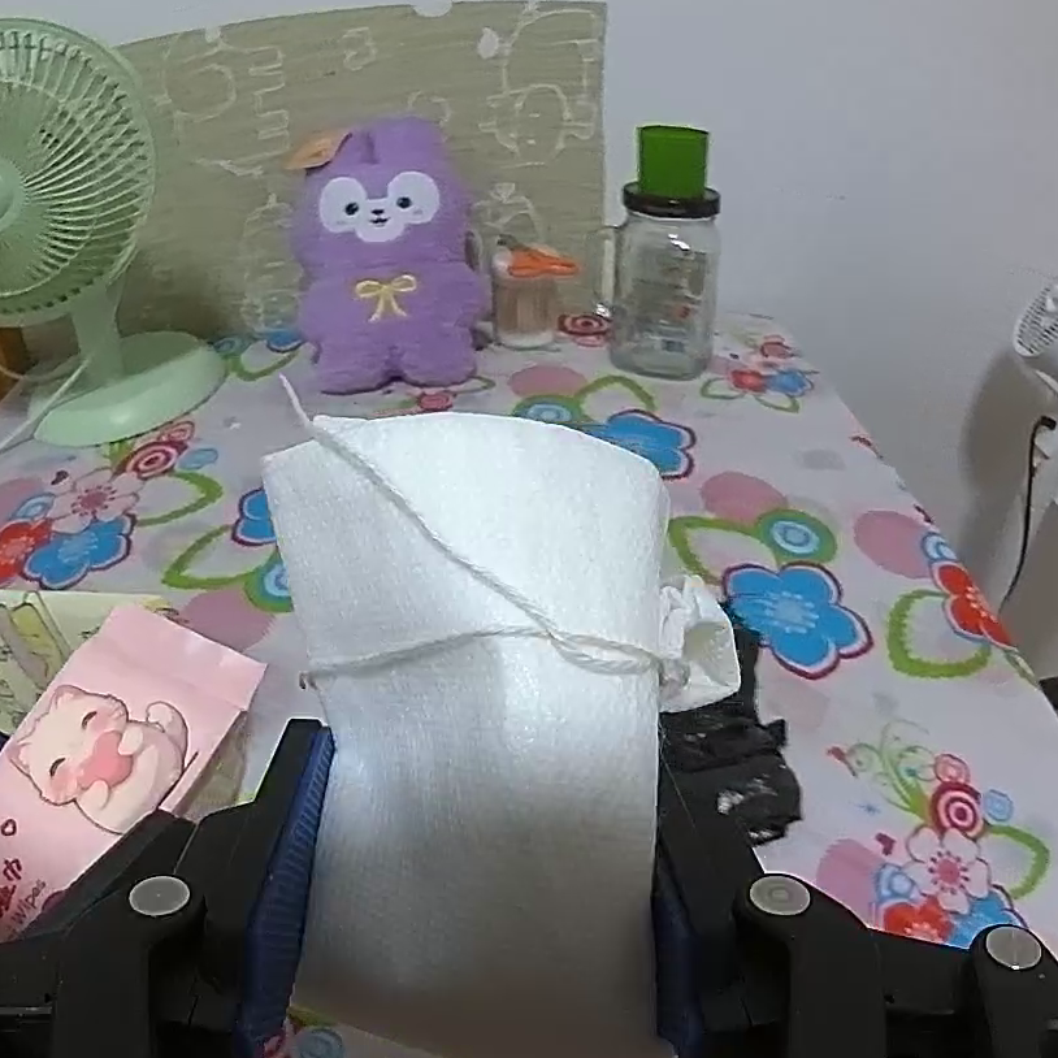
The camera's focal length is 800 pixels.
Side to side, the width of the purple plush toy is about 12.9 cm.
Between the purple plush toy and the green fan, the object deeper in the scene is the purple plush toy.
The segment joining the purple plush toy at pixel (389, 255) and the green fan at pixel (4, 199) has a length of 27.2 cm.
